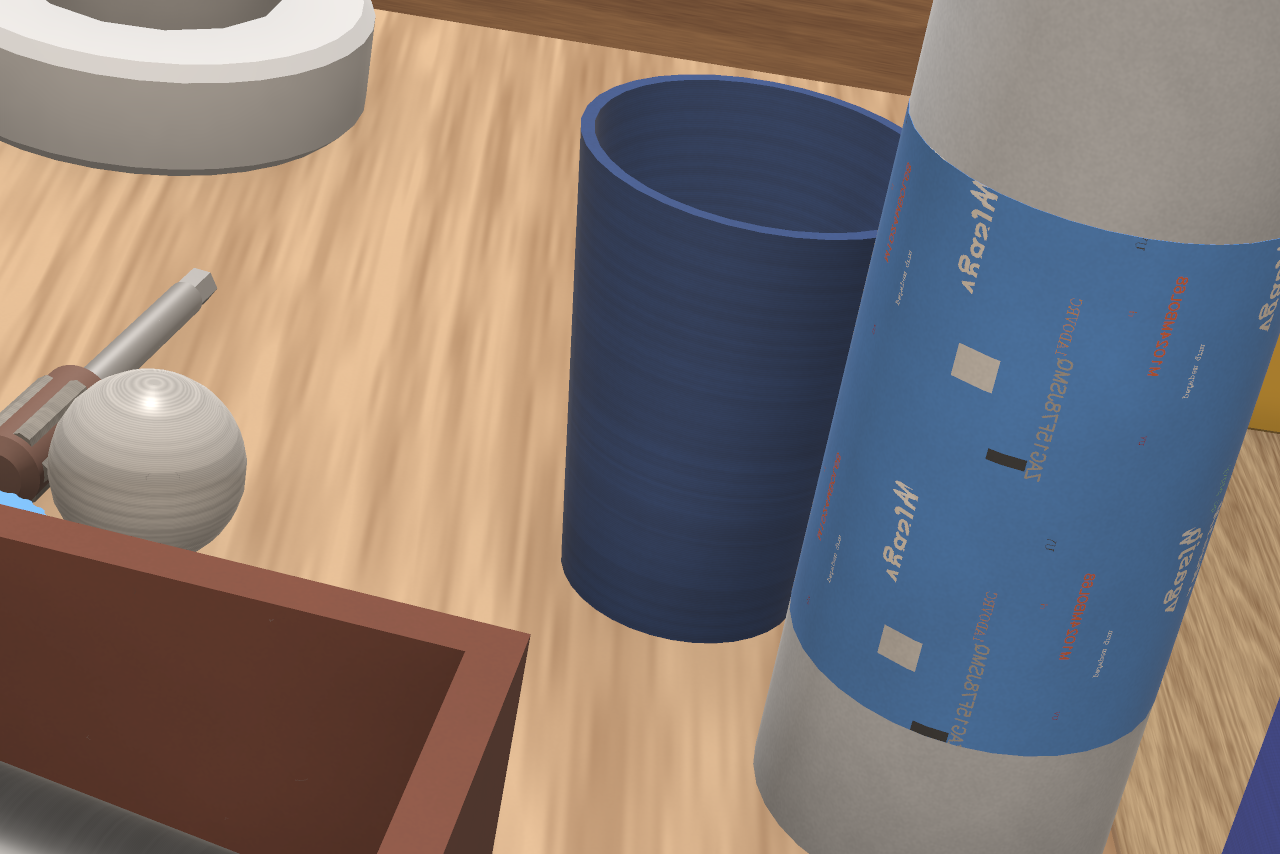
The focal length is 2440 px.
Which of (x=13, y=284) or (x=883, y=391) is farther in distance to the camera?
(x=13, y=284)

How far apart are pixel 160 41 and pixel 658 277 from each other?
0.854ft

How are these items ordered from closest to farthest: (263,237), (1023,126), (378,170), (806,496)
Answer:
1. (1023,126)
2. (806,496)
3. (263,237)
4. (378,170)

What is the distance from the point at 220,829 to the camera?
432 mm

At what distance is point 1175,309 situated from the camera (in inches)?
16.37

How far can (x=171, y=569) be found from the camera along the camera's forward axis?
0.410 meters

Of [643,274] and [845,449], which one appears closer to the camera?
[845,449]

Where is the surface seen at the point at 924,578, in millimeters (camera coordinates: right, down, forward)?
(53, 28, 450)

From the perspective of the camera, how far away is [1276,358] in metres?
2.023

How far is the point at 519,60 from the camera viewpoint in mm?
824

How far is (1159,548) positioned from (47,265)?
330mm

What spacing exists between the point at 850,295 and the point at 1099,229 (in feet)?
0.311

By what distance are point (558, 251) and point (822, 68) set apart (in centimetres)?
73.7

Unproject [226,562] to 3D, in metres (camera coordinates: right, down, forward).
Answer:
(-0.070, 0.023, 0.414)

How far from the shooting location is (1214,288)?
416 millimetres

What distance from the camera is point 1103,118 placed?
0.400 m

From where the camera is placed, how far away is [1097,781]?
0.477 meters
